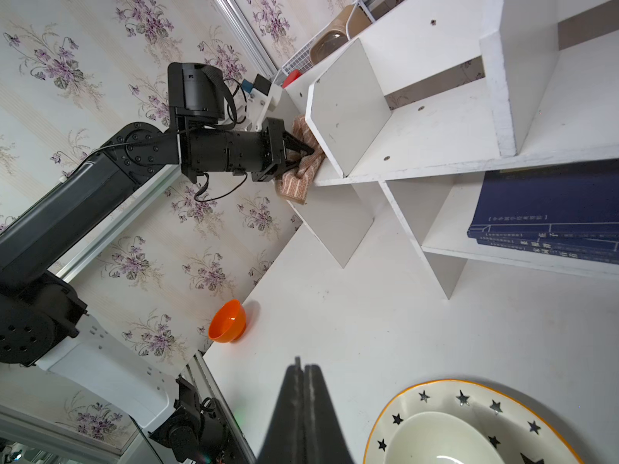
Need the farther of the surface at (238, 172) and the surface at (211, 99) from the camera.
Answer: The surface at (238, 172).
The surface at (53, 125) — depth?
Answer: Roughly 0.534 meters.
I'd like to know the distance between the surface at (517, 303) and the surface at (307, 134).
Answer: Roughly 0.383 meters.
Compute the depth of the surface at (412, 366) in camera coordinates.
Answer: Roughly 0.393 meters.
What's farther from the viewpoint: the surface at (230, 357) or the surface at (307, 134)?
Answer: The surface at (230, 357).
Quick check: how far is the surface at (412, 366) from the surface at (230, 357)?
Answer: Roughly 0.452 meters.
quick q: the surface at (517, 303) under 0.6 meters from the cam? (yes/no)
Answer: Yes.
